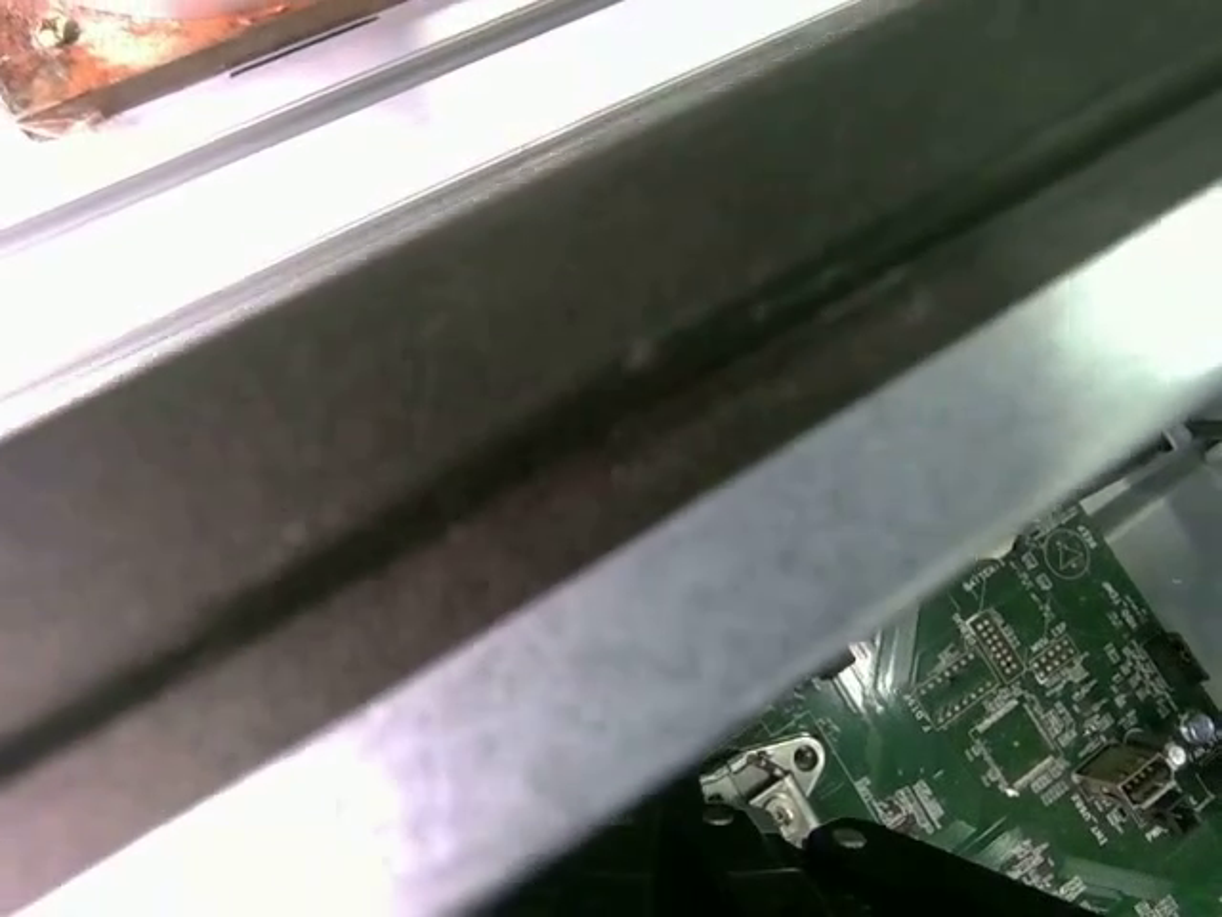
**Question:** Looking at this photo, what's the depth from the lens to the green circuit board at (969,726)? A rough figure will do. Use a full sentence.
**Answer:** From the viewpoint of this photo, the green circuit board at (969,726) is 0.18 m away.

